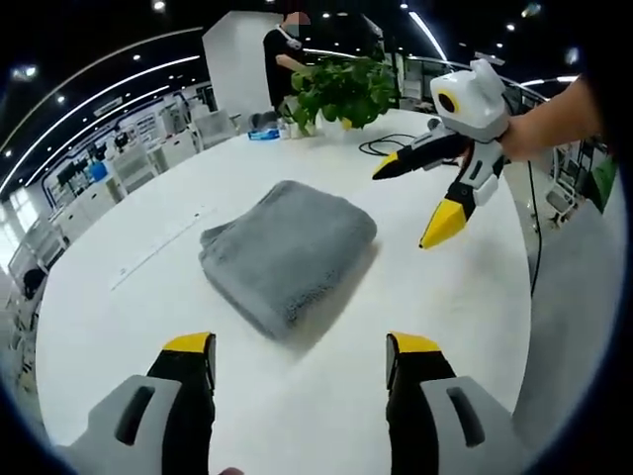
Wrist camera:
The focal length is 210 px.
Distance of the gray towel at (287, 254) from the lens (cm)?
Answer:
22.4 cm
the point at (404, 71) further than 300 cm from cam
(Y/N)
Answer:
Y
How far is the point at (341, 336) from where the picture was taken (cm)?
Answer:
19.2 cm
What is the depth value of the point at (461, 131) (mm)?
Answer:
160 mm
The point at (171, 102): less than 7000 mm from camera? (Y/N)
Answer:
Y
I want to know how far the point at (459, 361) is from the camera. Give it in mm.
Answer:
144 mm
